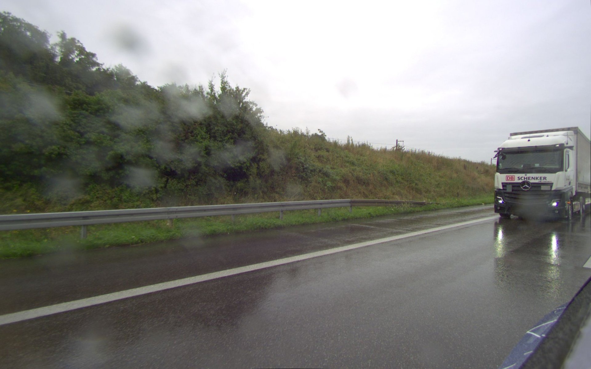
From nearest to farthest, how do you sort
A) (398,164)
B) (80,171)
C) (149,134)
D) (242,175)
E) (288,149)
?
1. (80,171)
2. (149,134)
3. (242,175)
4. (288,149)
5. (398,164)

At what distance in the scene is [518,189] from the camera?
13.2m

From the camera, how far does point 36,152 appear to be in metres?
9.05

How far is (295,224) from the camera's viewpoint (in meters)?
10.8

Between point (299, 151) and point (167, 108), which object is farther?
point (299, 151)

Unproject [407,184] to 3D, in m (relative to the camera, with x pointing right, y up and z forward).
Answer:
(9.18, -0.30, 24.20)

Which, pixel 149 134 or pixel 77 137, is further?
pixel 149 134

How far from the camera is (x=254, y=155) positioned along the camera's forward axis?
48.7 ft

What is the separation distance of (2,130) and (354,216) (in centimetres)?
1207

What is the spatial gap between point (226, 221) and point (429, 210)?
12.8 metres

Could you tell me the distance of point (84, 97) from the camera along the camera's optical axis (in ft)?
35.0

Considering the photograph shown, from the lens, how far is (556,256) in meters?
11.9

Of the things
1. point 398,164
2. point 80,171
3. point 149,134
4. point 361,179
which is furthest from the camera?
point 398,164

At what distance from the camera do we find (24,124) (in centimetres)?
879

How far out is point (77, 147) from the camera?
32.9 ft

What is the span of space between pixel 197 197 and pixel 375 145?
22.0 m

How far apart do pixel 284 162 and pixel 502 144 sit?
417 inches

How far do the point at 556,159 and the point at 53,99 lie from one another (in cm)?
1932

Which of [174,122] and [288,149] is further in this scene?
[288,149]

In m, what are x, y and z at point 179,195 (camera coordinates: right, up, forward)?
(-4.33, -0.54, 11.80)

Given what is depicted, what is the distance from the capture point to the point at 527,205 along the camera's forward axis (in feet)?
42.0

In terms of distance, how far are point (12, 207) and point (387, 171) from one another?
21.6 metres

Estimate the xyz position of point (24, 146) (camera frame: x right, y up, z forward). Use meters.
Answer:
(-7.58, 0.95, 8.68)
